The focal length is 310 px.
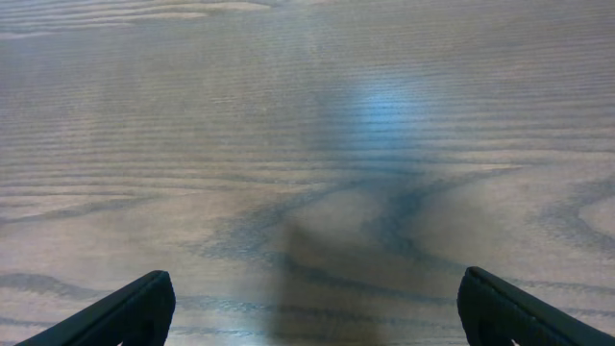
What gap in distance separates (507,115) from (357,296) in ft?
0.54

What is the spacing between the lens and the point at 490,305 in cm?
7.4

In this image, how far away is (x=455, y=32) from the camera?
0.26 meters

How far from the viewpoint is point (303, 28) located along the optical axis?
0.898 feet

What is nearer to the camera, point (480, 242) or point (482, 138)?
point (480, 242)

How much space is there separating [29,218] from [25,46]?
7.35 inches

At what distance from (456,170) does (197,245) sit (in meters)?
0.18

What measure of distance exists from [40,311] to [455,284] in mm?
258

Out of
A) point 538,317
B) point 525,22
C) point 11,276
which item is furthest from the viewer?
point 525,22

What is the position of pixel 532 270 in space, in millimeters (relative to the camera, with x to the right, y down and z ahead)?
(129, 56, 179)

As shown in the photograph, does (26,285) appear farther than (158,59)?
No

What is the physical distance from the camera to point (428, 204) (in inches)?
7.90

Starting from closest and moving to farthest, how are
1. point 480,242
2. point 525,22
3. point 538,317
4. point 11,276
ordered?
point 538,317
point 480,242
point 11,276
point 525,22

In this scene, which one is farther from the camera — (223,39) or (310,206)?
(223,39)

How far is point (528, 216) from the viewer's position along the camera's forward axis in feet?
0.63

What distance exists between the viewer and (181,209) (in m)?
0.22

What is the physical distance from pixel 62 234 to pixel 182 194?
0.09 meters

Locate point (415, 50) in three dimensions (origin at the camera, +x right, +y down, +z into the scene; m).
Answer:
(0.086, -0.100, 0.252)

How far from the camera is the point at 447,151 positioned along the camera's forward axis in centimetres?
21.4

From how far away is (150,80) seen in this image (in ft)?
0.87

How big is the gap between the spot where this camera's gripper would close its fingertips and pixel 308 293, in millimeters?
99

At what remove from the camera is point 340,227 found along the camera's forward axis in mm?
200

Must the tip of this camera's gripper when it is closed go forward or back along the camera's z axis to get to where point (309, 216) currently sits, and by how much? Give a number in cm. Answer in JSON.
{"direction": "forward", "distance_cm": 11.0}

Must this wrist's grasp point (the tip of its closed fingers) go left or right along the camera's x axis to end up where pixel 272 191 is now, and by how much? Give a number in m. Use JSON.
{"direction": "left", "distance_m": 0.025}

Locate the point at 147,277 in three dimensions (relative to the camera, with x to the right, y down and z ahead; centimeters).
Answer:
(-4.7, 3.0, 8.9)

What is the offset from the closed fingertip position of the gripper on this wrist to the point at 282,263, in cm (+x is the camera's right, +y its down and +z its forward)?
(-1.6, 2.2, 10.0)

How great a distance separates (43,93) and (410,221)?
1.062 ft
